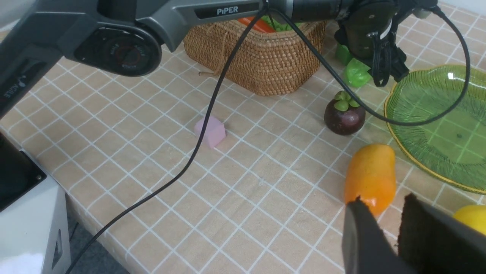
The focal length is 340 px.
Operator: Tell me if the mangosteen would slide into a 1 inch opening without touching the sides.
1: No
2: Yes
Robot: 1: No
